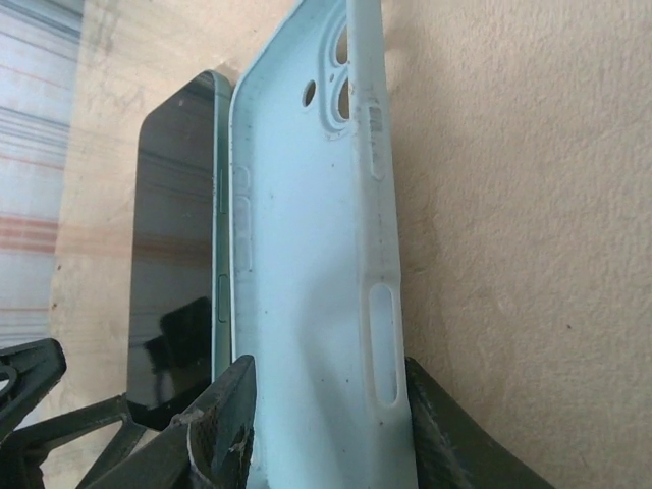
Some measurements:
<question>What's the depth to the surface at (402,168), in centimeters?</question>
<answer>10.6 cm</answer>
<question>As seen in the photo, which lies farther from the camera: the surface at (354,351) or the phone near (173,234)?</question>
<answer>The phone near (173,234)</answer>
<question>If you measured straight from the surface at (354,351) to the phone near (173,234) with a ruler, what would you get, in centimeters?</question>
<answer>11.1 cm</answer>
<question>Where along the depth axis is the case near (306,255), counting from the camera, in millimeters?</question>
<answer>114 mm</answer>
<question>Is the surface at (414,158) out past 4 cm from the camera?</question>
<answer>Yes</answer>
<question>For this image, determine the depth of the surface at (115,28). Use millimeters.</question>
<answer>301 mm</answer>
